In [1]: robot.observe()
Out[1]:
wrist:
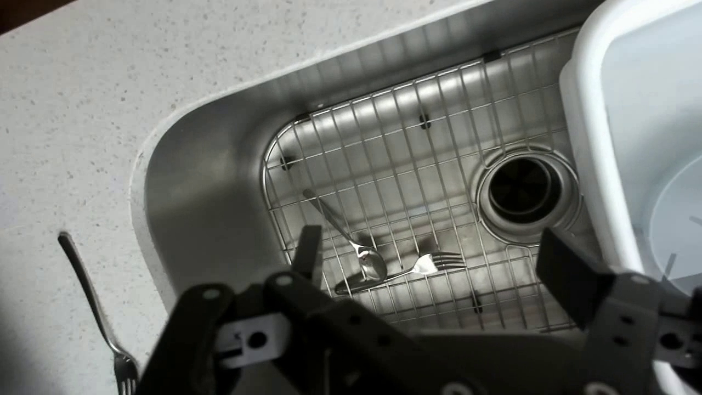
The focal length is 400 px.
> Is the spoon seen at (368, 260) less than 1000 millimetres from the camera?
yes
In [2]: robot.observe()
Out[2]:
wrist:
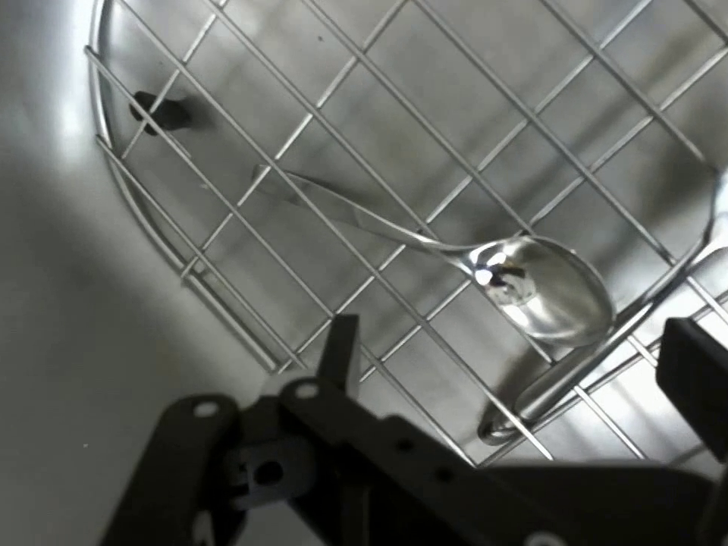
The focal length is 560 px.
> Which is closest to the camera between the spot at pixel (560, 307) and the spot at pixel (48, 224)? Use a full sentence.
Looking at the spot at pixel (560, 307) and the spot at pixel (48, 224), the camera sits closer to the spot at pixel (560, 307).
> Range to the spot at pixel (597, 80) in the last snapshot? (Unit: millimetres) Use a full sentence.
Relative to the camera, the spot at pixel (597, 80) in the last snapshot sits at a depth of 186 millimetres.
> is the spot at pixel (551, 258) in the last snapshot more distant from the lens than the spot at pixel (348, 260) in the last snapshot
no
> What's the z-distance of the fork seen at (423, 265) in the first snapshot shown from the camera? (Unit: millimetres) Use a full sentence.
Relative to the camera, the fork seen at (423, 265) in the first snapshot shown sits at a depth of 551 millimetres.
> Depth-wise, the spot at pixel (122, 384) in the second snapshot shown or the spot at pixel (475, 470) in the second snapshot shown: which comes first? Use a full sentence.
The nearer to the camera, of the spot at pixel (122, 384) in the second snapshot shown and the spot at pixel (475, 470) in the second snapshot shown, is the spot at pixel (475, 470) in the second snapshot shown.
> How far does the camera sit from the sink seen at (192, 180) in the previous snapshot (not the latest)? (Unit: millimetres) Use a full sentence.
The depth at the sink seen at (192, 180) in the previous snapshot (not the latest) is 417 millimetres.
